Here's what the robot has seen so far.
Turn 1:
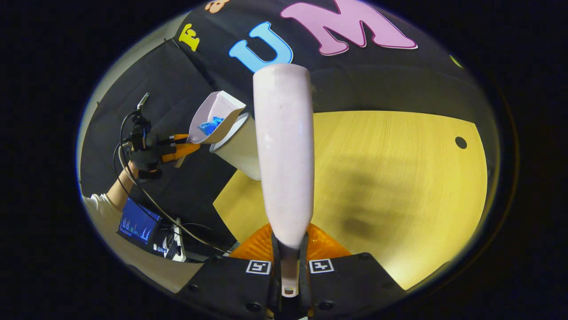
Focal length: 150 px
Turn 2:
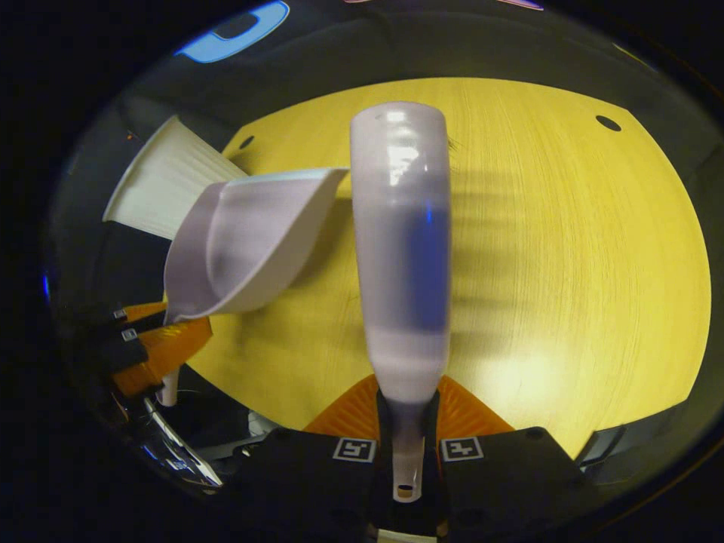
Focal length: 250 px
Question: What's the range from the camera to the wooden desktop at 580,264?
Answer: 6 inches

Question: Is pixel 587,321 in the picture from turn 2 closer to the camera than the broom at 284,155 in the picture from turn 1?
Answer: No

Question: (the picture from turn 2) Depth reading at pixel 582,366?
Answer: 5 inches

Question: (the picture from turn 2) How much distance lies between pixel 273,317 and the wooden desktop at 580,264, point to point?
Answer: 14 inches

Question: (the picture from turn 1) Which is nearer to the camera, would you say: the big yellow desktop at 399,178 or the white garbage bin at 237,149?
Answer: The big yellow desktop

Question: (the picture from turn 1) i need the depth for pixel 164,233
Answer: 42 inches

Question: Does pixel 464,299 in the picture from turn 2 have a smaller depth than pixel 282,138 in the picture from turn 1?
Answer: No

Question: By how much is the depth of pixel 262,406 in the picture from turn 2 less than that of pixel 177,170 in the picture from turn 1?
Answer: 22 inches

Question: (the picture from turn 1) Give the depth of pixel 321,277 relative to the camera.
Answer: 2 inches

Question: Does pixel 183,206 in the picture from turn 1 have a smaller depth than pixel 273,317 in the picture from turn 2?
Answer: No

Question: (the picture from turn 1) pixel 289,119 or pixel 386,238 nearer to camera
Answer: Pixel 289,119

